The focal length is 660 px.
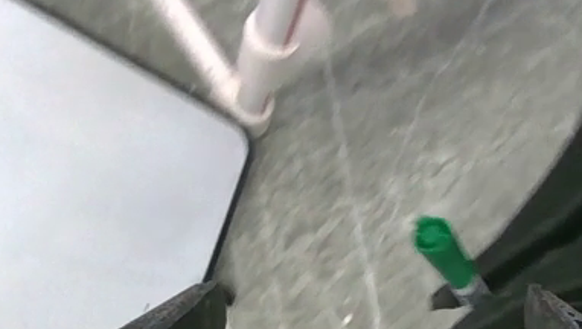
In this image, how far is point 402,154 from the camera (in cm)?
58.7

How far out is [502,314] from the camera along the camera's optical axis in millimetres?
229

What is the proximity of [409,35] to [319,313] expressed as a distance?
0.894 ft

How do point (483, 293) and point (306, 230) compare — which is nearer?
point (483, 293)

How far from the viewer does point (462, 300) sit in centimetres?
23.0

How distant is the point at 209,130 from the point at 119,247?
10.9cm

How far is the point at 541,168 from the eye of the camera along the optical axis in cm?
60.2

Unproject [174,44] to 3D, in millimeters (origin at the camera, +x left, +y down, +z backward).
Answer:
(95, -99, -587)

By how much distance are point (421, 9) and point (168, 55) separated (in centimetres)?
23.7

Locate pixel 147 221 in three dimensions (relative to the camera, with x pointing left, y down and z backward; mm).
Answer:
(97, 41, -476)

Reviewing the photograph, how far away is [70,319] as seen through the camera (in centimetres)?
44.1

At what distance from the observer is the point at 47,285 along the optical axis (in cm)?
43.4

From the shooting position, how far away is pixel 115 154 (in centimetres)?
46.5

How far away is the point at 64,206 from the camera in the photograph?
443mm

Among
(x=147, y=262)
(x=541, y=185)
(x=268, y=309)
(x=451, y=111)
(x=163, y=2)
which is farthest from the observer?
(x=451, y=111)

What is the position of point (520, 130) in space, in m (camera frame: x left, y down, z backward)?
(-0.220, -0.034, -0.611)

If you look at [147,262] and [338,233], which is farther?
[338,233]

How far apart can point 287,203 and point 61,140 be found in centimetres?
18.7

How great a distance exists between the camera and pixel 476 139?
23.68 inches

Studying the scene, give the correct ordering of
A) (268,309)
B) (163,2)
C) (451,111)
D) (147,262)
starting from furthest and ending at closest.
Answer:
(451,111) → (163,2) → (268,309) → (147,262)

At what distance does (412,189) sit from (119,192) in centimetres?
24.8

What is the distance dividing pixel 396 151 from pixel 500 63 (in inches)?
5.74

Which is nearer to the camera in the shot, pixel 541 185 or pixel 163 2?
pixel 541 185
